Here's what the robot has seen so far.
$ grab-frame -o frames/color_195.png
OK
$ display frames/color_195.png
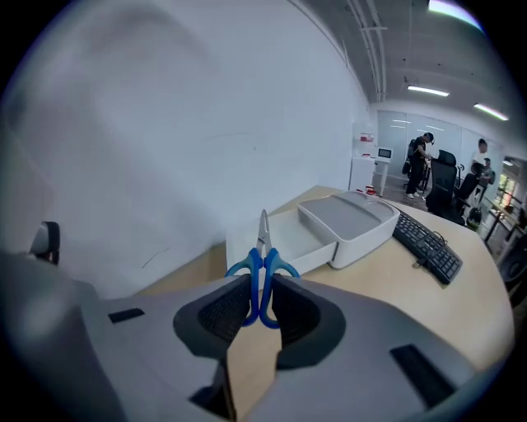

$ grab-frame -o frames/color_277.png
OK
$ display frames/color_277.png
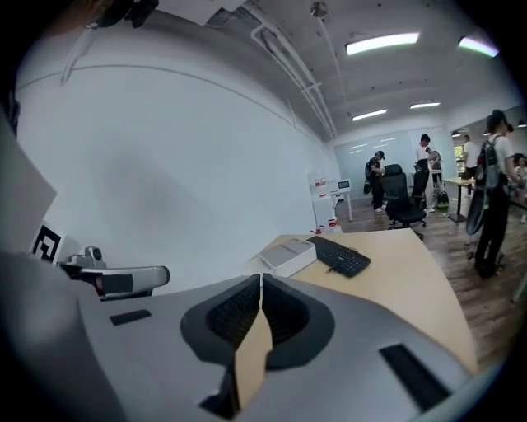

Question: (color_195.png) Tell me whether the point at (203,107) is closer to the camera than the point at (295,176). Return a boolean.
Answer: true

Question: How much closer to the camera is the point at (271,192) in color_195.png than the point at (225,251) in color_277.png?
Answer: 19.4 cm

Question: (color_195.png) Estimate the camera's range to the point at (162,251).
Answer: roughly 26.2 cm

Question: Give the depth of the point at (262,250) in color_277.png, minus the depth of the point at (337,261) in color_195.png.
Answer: 67.6 cm

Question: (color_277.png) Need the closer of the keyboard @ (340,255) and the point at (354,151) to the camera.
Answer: the keyboard @ (340,255)

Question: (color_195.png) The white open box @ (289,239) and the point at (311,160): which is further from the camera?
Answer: the point at (311,160)

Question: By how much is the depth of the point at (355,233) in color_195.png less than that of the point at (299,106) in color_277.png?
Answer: 208.5 cm

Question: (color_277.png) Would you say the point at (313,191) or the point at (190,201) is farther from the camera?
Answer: the point at (313,191)

